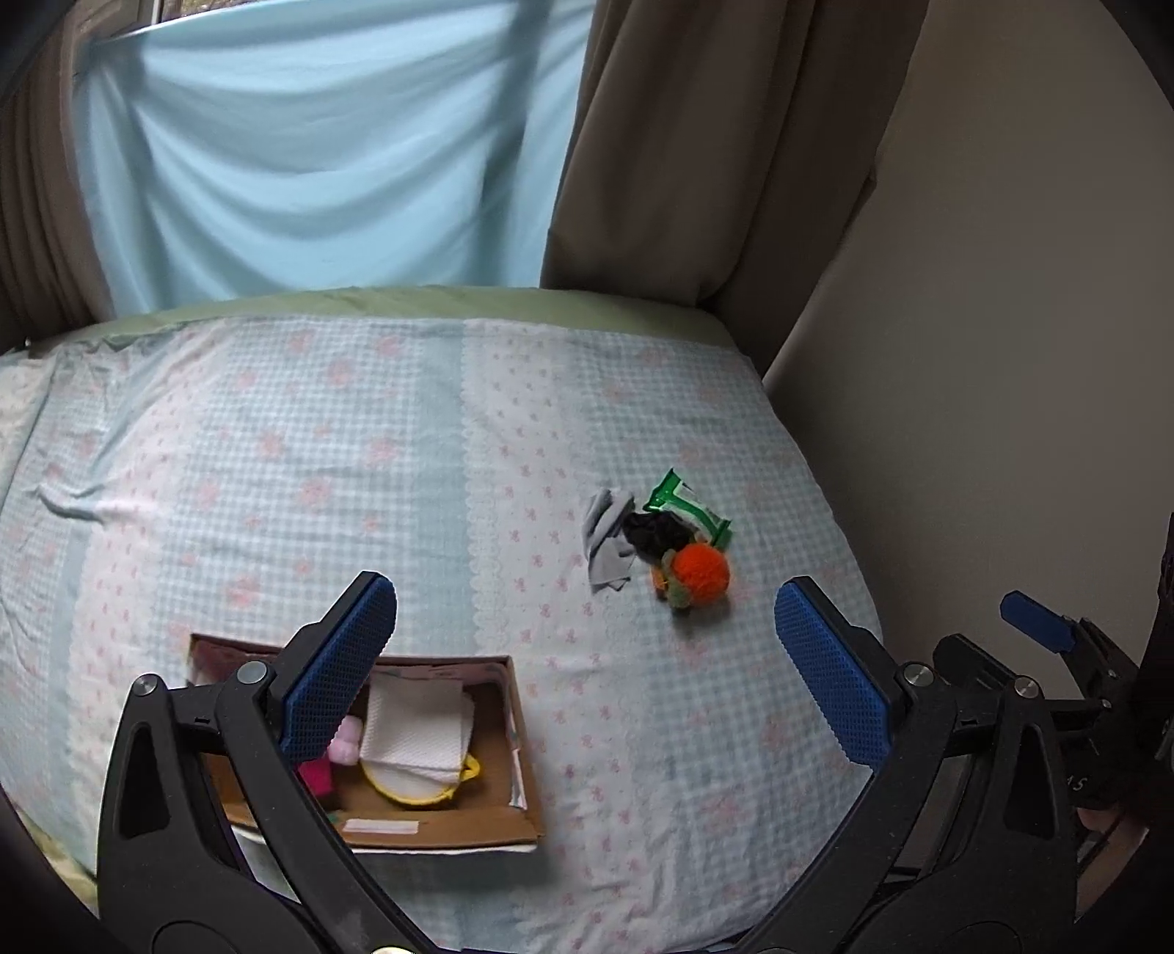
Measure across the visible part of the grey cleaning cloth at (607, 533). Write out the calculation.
Actual span: about 12.2 cm
Edge pixels: (607, 488), (609, 585)
Span in pixels = sqrt((609 - 607)^2 + (585 - 488)^2) = 97 px
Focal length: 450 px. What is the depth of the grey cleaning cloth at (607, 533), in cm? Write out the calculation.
Depth = focal length * actual span / span in pixels = 450 * 12.2 / 97 = 56.6 cm
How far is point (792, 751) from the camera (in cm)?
40.6
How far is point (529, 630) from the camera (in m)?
0.462
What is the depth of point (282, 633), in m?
0.381
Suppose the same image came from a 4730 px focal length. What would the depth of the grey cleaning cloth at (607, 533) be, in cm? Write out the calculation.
Depth = focal length * actual span / span in pixels = 4730 * 12.2 / 97 = 594.9 cm
